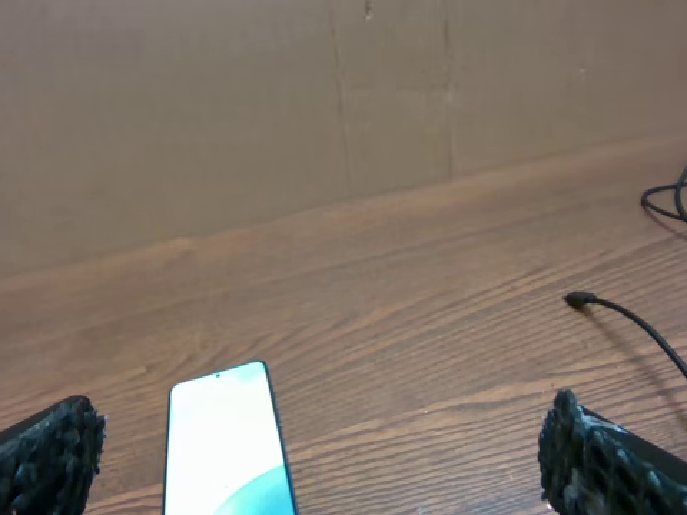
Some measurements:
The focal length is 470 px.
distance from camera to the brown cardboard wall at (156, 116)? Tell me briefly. Approximately 21.1 inches.
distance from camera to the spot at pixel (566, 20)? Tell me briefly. Approximately 23.9 inches.
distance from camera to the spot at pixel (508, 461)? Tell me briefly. Approximately 10.7 inches.
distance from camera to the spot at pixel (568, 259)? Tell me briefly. Approximately 17.4 inches.
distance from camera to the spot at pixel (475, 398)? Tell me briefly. Approximately 12.3 inches.
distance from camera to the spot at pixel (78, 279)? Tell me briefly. Approximately 21.3 inches.
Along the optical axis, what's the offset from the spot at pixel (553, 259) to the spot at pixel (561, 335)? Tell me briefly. Around -3.6 inches, I think.
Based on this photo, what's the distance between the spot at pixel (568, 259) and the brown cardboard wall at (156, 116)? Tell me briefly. Around 18.6 inches, point to point.
